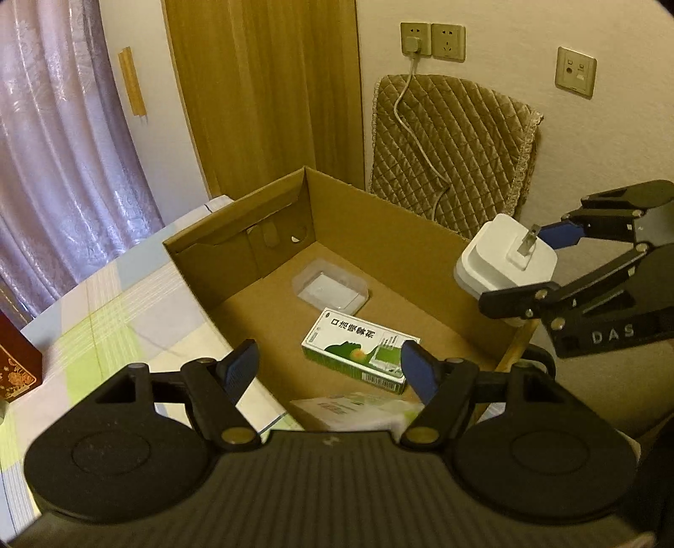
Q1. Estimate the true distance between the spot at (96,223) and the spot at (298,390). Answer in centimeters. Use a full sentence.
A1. The 3D distance between the spot at (96,223) and the spot at (298,390) comes to 129.8cm.

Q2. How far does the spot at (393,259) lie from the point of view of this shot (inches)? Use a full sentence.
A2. Relative to the camera, the spot at (393,259) sits at a depth of 14.1in.

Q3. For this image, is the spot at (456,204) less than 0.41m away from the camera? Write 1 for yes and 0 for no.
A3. 0

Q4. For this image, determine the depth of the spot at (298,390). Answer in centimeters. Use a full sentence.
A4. The depth of the spot at (298,390) is 31.4cm.

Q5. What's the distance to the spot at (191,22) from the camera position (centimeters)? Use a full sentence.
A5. The range from the camera to the spot at (191,22) is 38.3cm.

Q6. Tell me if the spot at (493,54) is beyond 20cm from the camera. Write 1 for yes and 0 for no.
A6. 1

